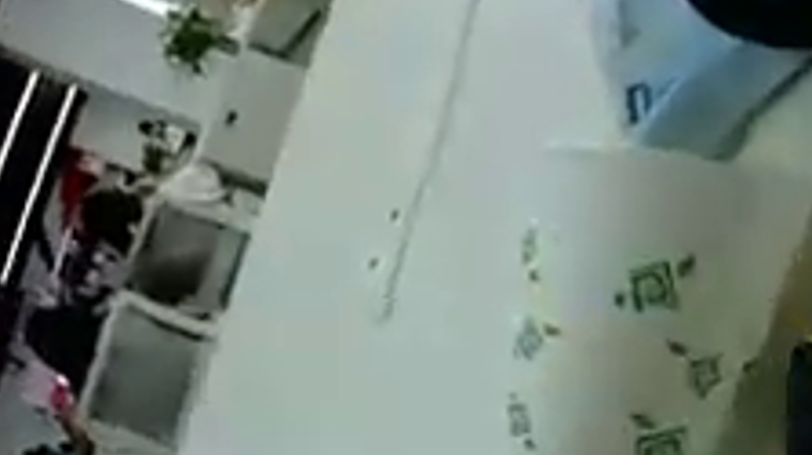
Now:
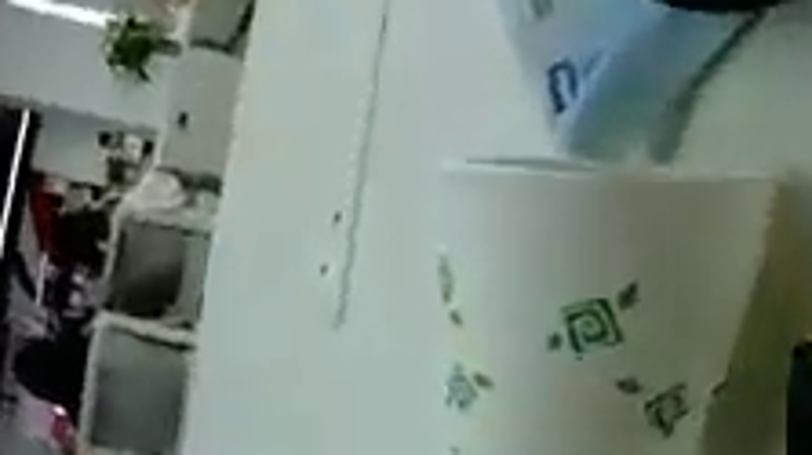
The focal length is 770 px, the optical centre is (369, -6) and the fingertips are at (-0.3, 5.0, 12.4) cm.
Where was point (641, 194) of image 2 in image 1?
[711, 180]
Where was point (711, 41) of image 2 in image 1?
[776, 75]
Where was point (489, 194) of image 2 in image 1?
[580, 166]
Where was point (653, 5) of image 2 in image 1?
[728, 39]
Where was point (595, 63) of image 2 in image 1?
[669, 87]
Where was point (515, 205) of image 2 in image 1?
[602, 178]
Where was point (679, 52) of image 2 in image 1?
[745, 82]
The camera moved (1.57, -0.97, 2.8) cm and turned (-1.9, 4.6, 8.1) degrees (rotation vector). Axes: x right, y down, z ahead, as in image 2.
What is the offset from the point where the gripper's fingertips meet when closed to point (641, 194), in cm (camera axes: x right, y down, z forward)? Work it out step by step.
In image 1: (711, 180)
Lens distortion: large, but it has little effect on this depth
With the camera's turn undone = (711, 180) rotated by (1.9, -4.6, -8.1) degrees = (658, 104)
Shift in y = 104 - 194 = -90 px
Pixels from centre = 104 - (-6) = 110 px
Depth = (focal length * move down - pixels from centre * move ahead) / shift = (770 * (-0.97) - 110 * 2.8) / (-90) = (-746.9 - 308) / (-90) = -1054.9 / (-90) = 11.7 cm
Right of the camera: about 4.5 cm
Down from the camera: about 3.3 cm
Offset = (right, down, depth) - fingertips = (4.5, 3.3, 11.7) - (-0.3, 5.0, 12.4) = (4.8, -1.7, -0.7) cm
Between the fingers? maybe
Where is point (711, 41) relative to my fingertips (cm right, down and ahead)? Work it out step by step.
In image 1: (776, 75)
Lens distortion: large, but it has little effect on this depth
With the camera's turn undone = (776, 75) rotated by (1.9, -4.6, -8.1) degrees = (705, -5)
Shift in y = -5 - 41 = -46 px
Pixels from centre = -5 - (-6) = 1 px
Depth = (focal length * move down - pixels from centre * move ahead) / shift = (770 * (-0.97) - 1 * 2.8) / (-46) = (-746.9 - 2.8) / (-46) = -749.7 / (-46) = 16.3 cm
Right of the camera: about 7.8 cm
Down from the camera: about 1.1 cm
Offset = (right, down, depth) - fingertips = (7.8, 1.1, 16.3) - (-0.3, 5.0, 12.4) = (8.1, -3.9, 3.9) cm
Between the fingers? no
